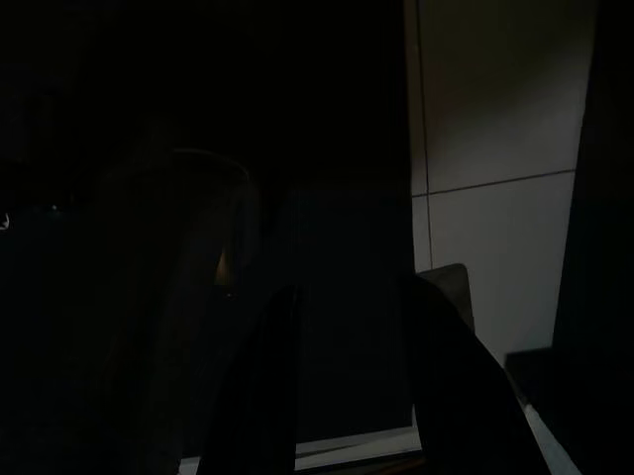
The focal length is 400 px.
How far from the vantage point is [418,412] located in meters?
0.076

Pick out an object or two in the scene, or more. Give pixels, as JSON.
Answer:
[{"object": "pale cabinet panel", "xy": [494, 179]}]
